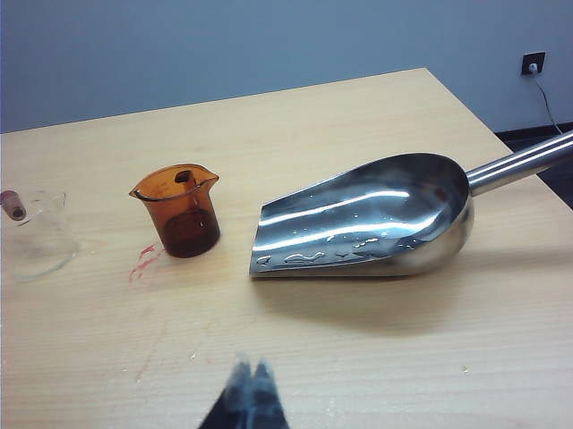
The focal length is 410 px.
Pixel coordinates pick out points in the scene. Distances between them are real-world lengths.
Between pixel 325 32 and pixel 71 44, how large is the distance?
97.6 cm

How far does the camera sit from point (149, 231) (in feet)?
1.283

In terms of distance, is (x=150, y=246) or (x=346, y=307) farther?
(x=150, y=246)

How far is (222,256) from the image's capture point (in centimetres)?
34.1

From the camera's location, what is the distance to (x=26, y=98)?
1641mm

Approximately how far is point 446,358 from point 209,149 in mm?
394

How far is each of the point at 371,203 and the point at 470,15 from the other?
1707 mm

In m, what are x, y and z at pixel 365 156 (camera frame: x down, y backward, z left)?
(-0.063, -0.452, -0.082)

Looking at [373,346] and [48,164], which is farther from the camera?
[48,164]

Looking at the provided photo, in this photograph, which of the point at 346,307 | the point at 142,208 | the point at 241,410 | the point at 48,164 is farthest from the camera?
the point at 48,164

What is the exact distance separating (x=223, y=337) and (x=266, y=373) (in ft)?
0.140

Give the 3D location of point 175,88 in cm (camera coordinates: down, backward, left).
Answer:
(-51.3, -168.2, 48.0)

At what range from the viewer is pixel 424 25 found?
167.9 centimetres

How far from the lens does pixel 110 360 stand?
0.268 meters

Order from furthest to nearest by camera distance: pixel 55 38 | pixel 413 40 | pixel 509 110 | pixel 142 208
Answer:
1. pixel 509 110
2. pixel 413 40
3. pixel 55 38
4. pixel 142 208

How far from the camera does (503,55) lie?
178.2 centimetres

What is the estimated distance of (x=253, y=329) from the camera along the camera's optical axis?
27.2cm

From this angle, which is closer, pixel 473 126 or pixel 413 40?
pixel 473 126

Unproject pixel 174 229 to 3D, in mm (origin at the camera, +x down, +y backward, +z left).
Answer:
(13, -334, 96)

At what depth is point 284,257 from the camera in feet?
1.016

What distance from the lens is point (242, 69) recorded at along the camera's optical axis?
5.487 ft

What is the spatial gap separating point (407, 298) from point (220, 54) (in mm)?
1561

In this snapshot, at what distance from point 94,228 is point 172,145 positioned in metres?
0.191
